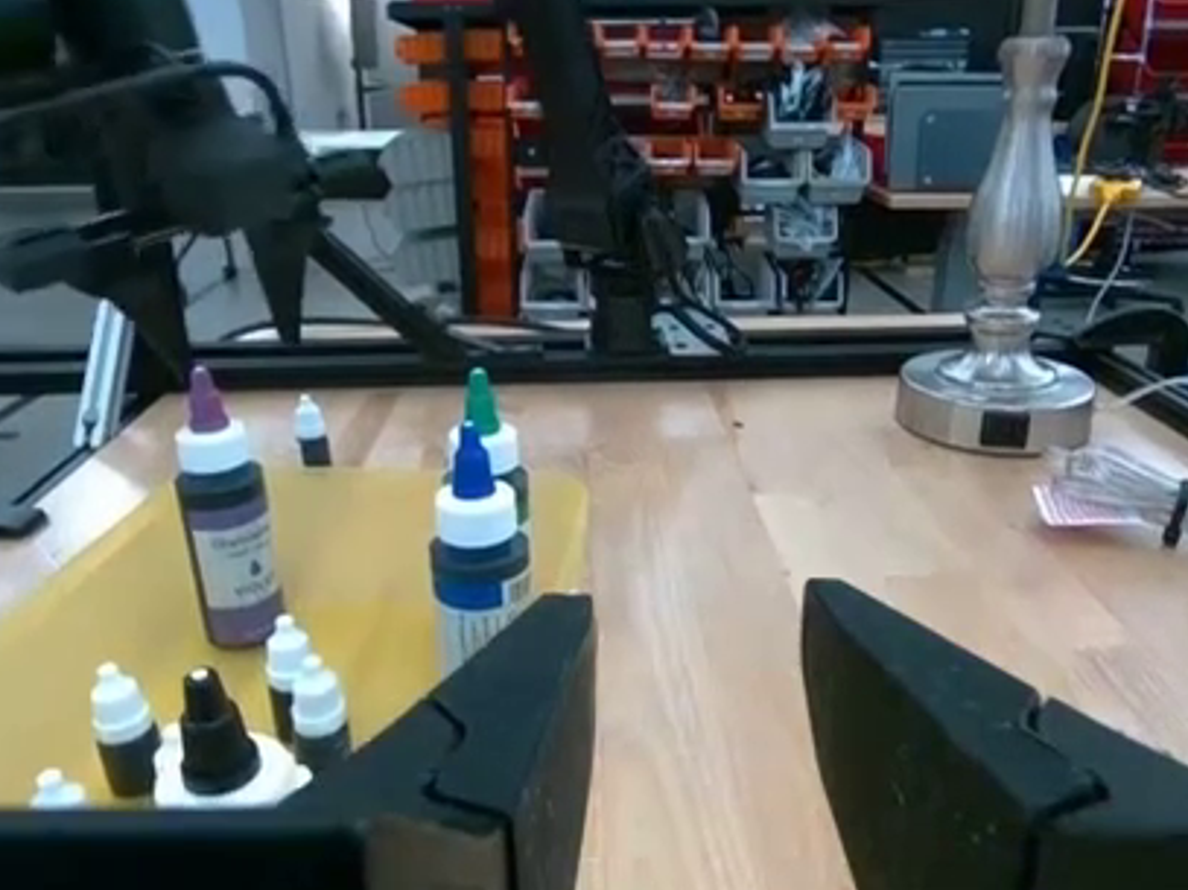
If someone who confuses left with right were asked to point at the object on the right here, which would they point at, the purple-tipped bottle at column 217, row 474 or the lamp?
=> the purple-tipped bottle
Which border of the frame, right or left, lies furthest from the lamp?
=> left
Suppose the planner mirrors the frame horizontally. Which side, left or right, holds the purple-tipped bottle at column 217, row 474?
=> right
